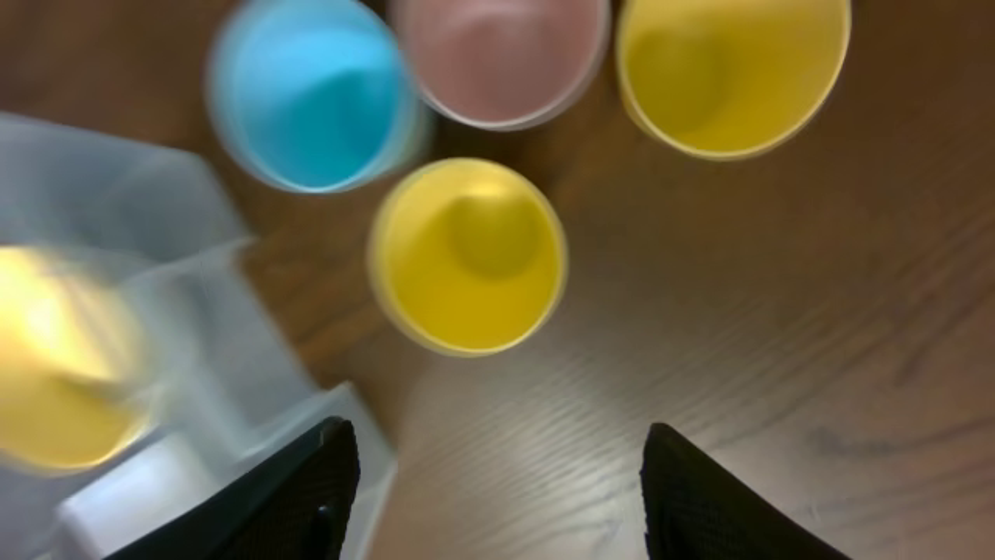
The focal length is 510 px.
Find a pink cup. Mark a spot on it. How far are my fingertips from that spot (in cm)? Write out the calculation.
Where the fingertips would meet: pixel (491, 463), depth: about 9.5 cm
Pink cup: pixel (506, 55), depth: about 26.0 cm
Ahead = object depth - fingertip depth = 26.0 - 9.5 = 16.5 cm
Right of the fingertips: about 0.7 cm
Down from the fingertips: about -15.0 cm
Total distance = sqrt(ahead^2 + right^2 + down^2) = sqrt(16.5^2 + 0.7^2 + (-15.0)^2) = 22.3 cm
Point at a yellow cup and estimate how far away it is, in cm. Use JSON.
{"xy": [468, 241], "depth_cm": 27.5}
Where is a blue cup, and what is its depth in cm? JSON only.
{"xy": [319, 115], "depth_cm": 23.4}
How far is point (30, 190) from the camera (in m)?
0.25
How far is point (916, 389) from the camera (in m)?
0.27
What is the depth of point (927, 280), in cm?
25.5
